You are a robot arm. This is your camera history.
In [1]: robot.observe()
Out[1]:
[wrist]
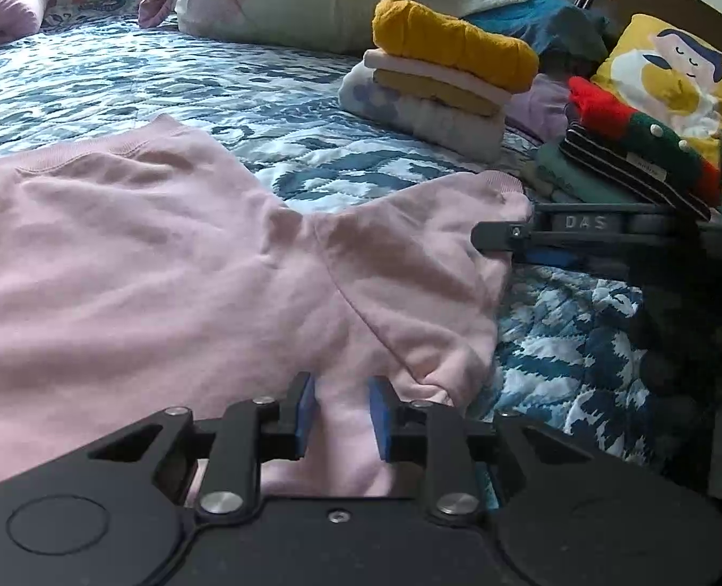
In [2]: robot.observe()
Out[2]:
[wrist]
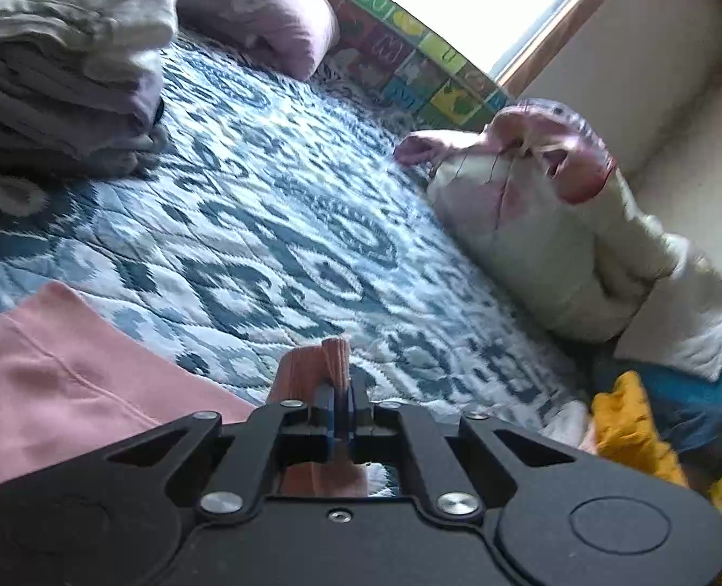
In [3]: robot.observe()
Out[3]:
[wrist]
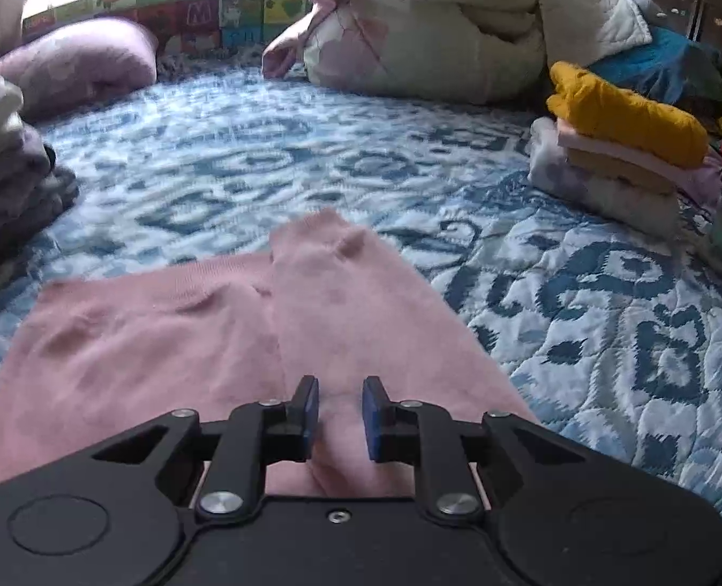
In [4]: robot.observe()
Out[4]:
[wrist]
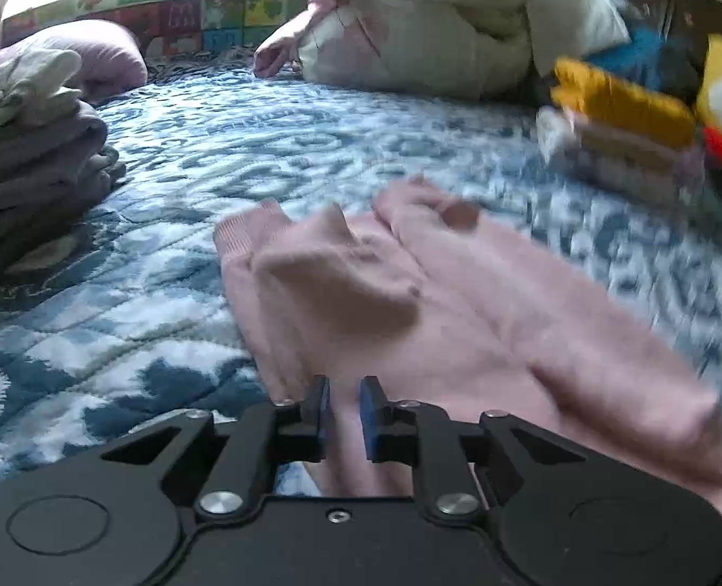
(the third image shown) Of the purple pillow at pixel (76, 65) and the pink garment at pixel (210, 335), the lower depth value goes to the pink garment.
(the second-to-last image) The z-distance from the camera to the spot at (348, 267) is ten inches.
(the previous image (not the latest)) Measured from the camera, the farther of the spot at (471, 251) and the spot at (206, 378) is the spot at (471, 251).
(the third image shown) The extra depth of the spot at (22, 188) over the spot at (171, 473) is eight inches.
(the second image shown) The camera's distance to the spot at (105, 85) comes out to nine inches.
